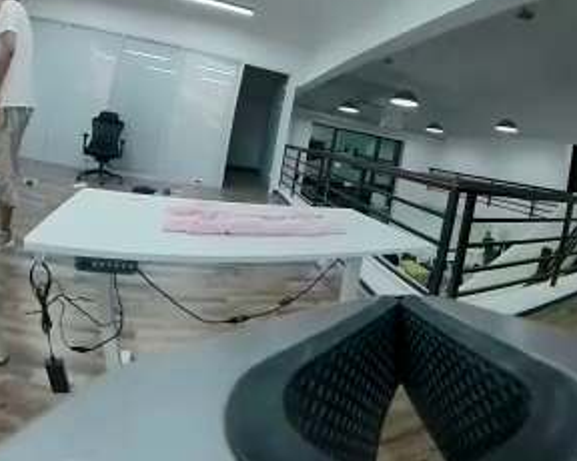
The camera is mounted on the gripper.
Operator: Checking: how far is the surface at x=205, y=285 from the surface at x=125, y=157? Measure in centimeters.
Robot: 425.4
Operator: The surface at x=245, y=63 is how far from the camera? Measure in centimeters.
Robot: 542.0
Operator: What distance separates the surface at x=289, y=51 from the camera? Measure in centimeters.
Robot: 543.9
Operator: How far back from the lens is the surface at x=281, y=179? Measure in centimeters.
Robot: 621.9
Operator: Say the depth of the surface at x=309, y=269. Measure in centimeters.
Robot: 279.3
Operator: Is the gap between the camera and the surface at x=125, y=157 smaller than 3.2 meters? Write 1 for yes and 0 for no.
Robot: 0
